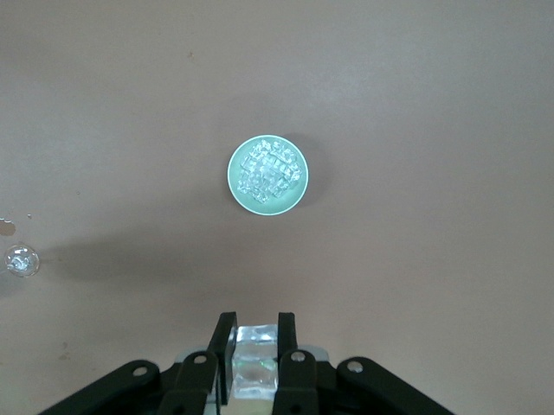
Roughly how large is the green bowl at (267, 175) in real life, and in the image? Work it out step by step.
Physical size: about 13.6 cm
Edge pixels: (227, 175), (308, 175)
Apparent size = 308 - 227 = 81 px
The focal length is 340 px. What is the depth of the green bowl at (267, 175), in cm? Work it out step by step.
Depth = focal length * physical size / apparent size = 340 * 13.6 / 81 = 57.1 cm
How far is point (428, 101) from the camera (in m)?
0.56
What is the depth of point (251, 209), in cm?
57.2
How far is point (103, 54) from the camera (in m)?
0.57
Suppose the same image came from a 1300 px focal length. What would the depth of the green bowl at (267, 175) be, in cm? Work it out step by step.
Depth = focal length * physical size / apparent size = 1300 * 13.6 / 81 = 218.3 cm
